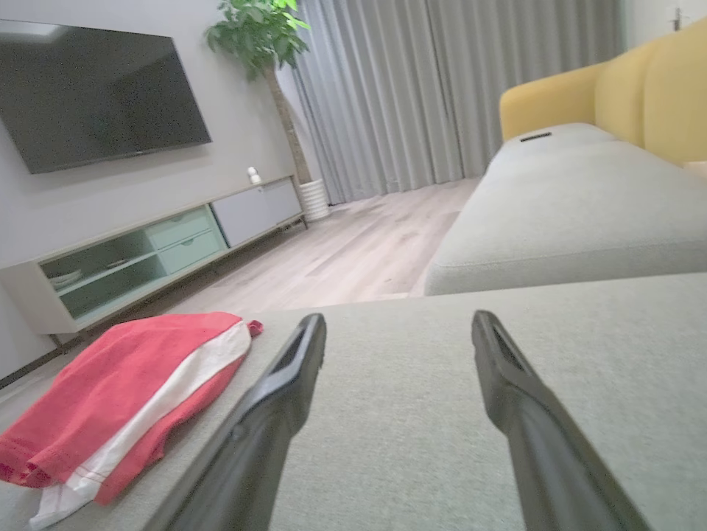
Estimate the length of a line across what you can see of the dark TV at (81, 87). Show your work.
Real size ≈ 74.2 cm
Edges: (71, 27), (95, 161)
Size in the image = √((95 − 71)² + (161 − 27)²) = 136 px
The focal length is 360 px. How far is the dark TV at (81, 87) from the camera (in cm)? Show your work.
Depth = focal length × real size / size in the image = 360 × 74.2 / 136 = 196.4 cm
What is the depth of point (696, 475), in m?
0.179
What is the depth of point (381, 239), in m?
2.290
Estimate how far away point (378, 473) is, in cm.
23.4
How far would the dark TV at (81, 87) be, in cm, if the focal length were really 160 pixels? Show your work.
Depth = focal length × real size / size in the image = 160 × 74.2 / 136 = 87.3 cm
